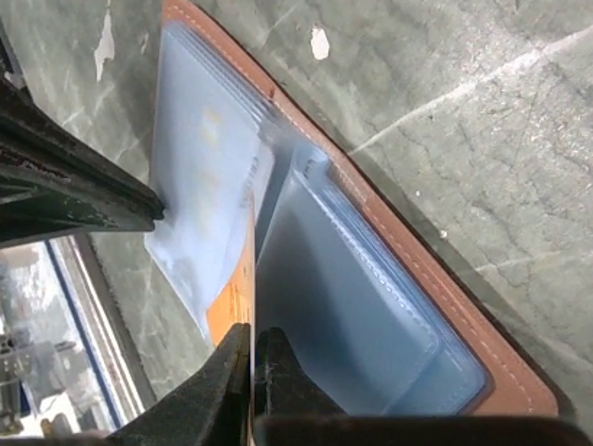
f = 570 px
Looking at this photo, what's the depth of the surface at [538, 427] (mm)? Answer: 34 millimeters
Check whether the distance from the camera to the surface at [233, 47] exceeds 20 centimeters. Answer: no
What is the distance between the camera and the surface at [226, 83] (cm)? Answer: 15.7 centimeters
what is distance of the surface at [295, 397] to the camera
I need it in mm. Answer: 92 millimeters
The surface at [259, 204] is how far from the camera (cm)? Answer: 15.2 centimeters
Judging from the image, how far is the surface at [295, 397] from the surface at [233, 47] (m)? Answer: 0.109 meters
